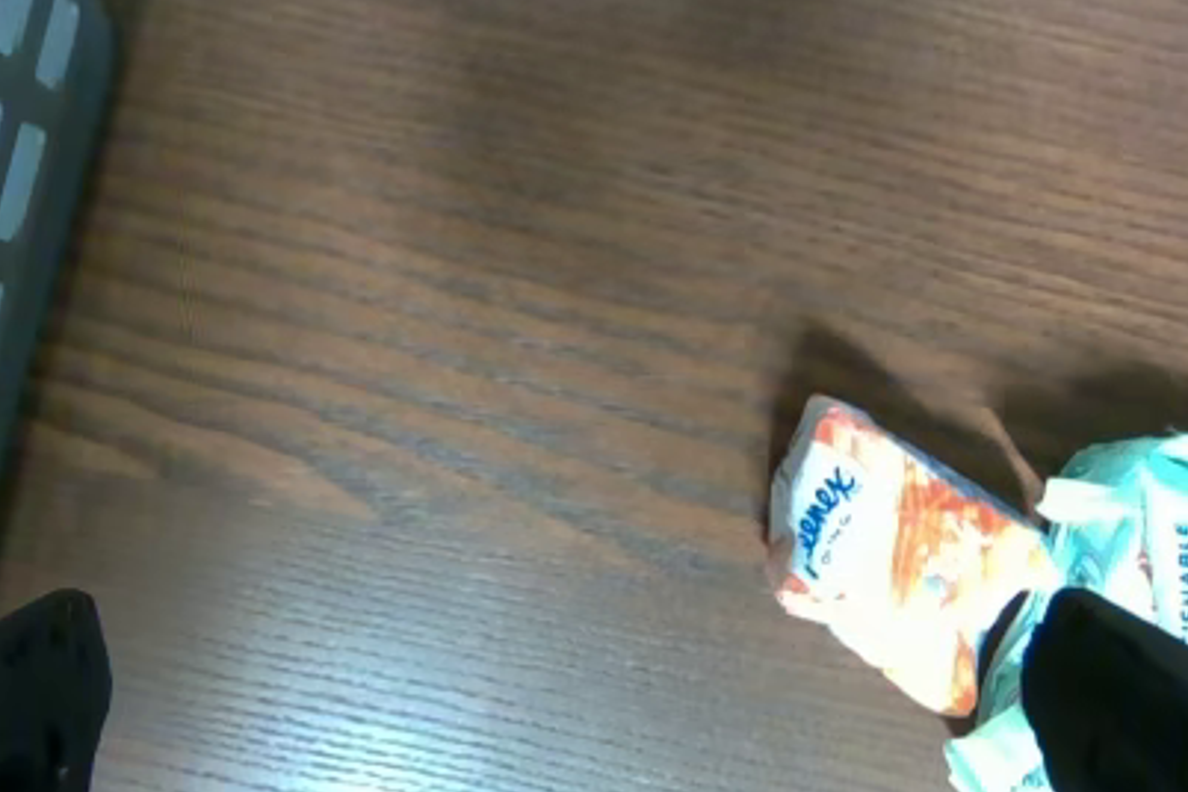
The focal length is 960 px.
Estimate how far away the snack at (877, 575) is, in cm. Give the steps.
Actual size ≈ 4.8 cm
Edges: (836, 638), (948, 467)
Size in the image = √((948 - 836)² + (638 - 467)²) = 204 px
Depth = focal length · actual size / size in the image = 960 · 4.8 / 204 = 22.6 cm
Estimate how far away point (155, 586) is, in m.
0.253
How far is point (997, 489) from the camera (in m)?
0.259
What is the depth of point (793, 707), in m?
0.253
